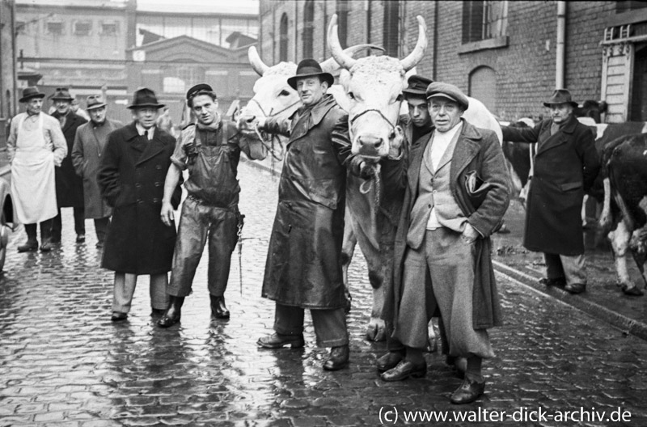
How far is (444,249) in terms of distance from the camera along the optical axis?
5473mm

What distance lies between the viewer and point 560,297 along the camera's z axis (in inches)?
344

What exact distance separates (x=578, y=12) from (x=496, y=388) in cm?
1098

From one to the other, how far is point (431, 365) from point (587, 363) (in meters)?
1.19

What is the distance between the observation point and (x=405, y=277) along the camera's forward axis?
566 cm

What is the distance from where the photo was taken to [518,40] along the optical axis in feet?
56.7

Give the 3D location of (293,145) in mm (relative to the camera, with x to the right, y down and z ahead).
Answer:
(-217, -502, 6262)

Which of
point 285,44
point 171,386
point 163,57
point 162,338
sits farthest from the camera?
point 163,57

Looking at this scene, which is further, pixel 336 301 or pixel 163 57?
pixel 163 57

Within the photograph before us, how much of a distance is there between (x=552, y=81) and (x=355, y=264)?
7204 millimetres

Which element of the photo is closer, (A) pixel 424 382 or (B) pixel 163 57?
(A) pixel 424 382

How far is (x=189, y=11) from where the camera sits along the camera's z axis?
2415 inches

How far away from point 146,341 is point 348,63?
2.78 metres

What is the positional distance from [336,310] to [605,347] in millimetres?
2321

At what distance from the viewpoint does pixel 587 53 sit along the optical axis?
14.8 metres

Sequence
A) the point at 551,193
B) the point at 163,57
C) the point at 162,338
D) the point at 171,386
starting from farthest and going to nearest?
1. the point at 163,57
2. the point at 551,193
3. the point at 162,338
4. the point at 171,386

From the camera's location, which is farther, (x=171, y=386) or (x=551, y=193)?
(x=551, y=193)

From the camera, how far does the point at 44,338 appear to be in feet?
22.9

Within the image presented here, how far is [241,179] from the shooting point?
2291 centimetres

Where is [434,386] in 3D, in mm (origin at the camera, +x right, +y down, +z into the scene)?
(754, 1176, 5777)

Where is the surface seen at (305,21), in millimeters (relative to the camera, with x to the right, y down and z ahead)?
(-759, -8011, 35531)

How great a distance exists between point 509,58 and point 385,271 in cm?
1232

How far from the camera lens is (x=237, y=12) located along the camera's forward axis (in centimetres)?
5953
